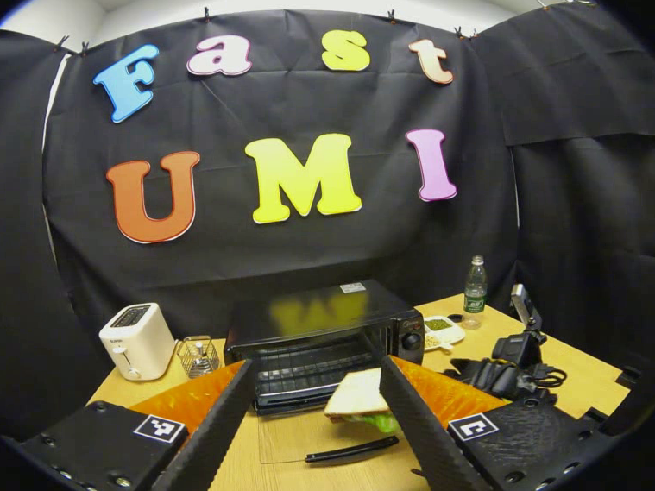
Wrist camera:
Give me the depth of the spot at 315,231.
77.7 cm
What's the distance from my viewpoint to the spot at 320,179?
77.1 cm
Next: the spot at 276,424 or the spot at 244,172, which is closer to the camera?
the spot at 276,424
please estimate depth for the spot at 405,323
39.1 cm
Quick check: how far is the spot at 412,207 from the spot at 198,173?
65.2 cm
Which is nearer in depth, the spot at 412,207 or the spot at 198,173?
the spot at 198,173
